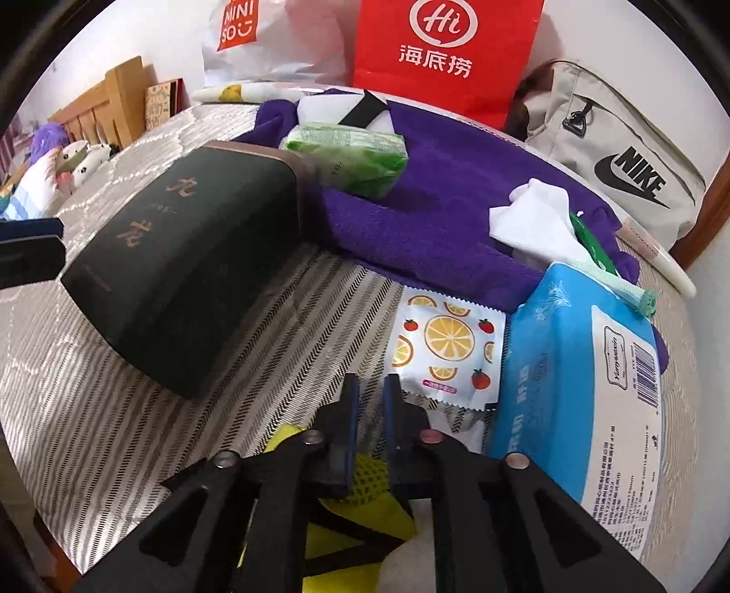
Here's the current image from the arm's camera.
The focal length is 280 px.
1. Give me the range from the camera to the point at (x=247, y=314). Report lengths in mm. Tell me briefly.
142 mm or so.
2. From where this photo was taken, how far away is the point at (x=334, y=347) in mm? Tell me briefly.
140 mm from the camera.
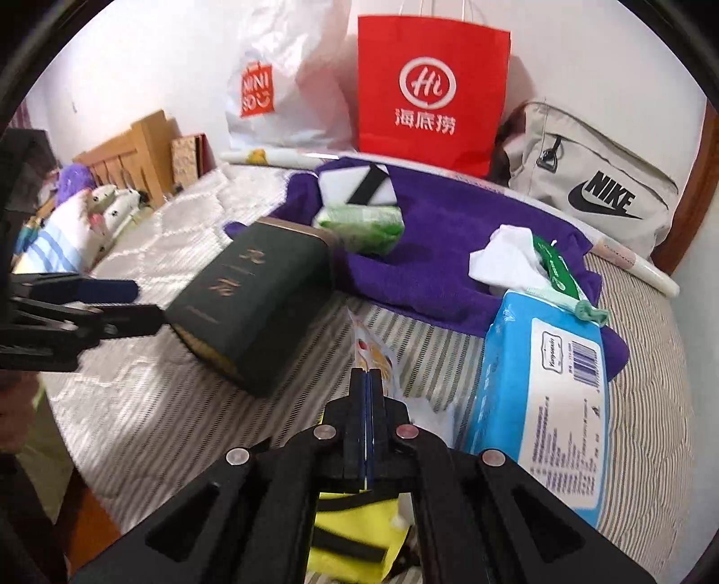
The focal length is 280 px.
3. Give me the range from the camera to the point at (x=395, y=497). Report lengths in mm. Tell me briefly.
130 mm or so.
4. From where this photo was taken, how far away is the point at (x=546, y=434) in mm? Tell me briefly.
110 mm from the camera.
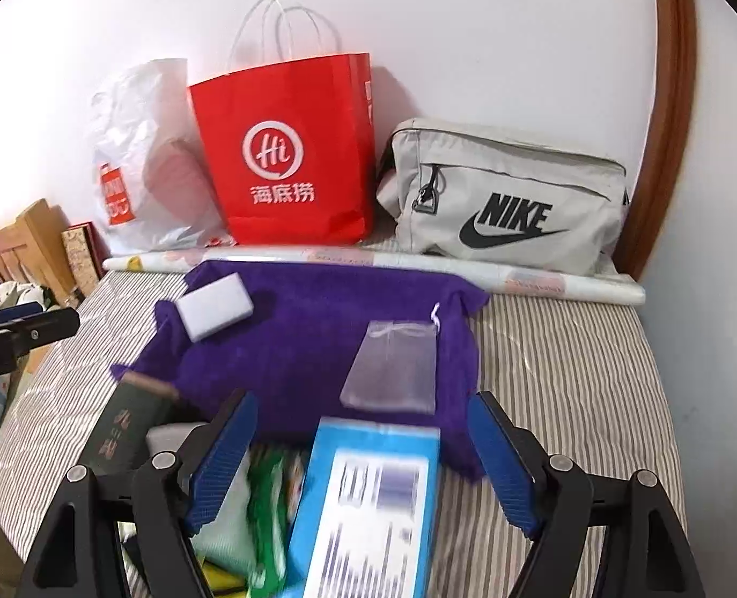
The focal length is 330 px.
5. Give me the range from the camera to the point at (x=206, y=480). Report lengths in mm. Tell me briefly.
66 mm or so.
6. From where this photo was taken, how far away is the point at (x=390, y=239) in mm? Tell me briefly.
499 mm from the camera.
